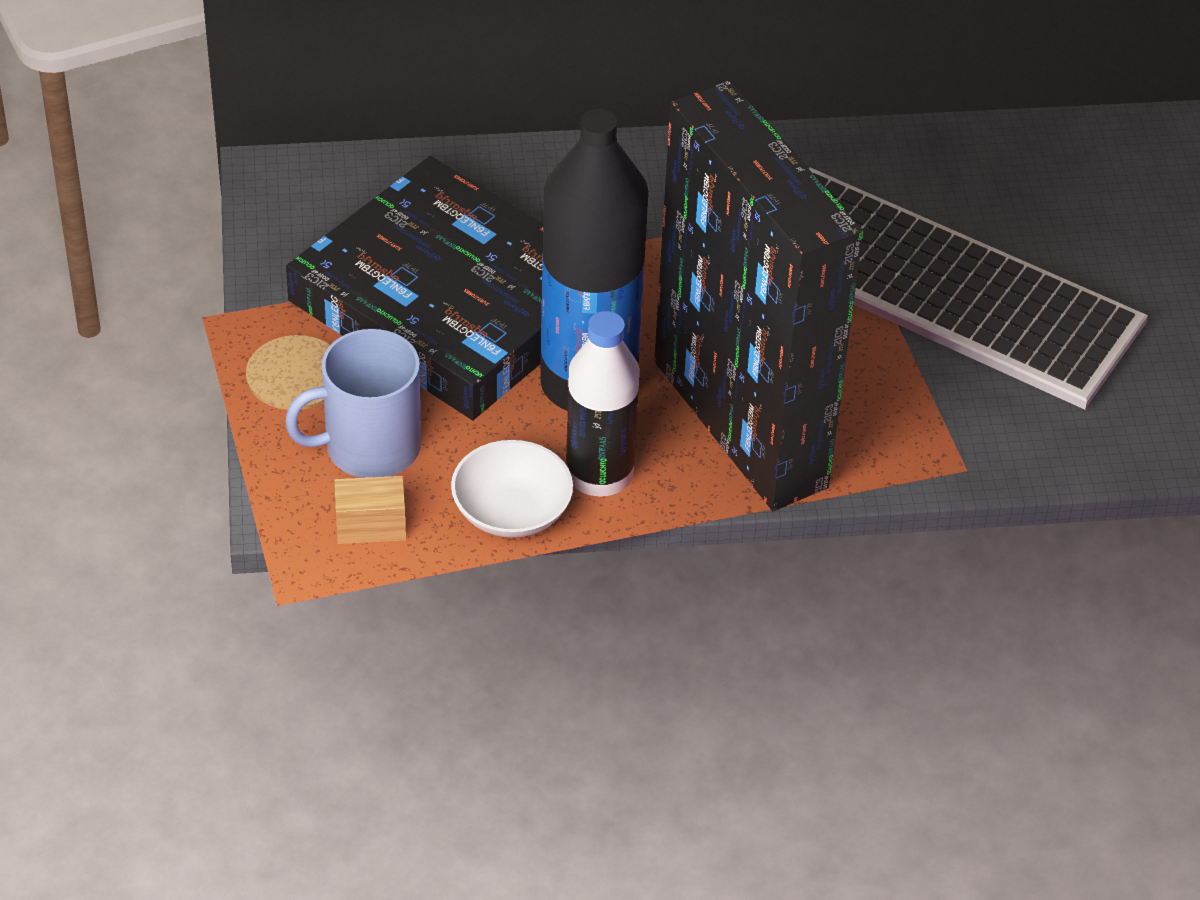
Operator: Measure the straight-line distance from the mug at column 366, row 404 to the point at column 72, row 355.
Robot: 4.0 feet
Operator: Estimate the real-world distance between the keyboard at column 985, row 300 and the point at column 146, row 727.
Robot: 3.6 feet
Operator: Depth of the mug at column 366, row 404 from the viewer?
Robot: 8.1 feet
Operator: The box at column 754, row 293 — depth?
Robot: 7.9 feet
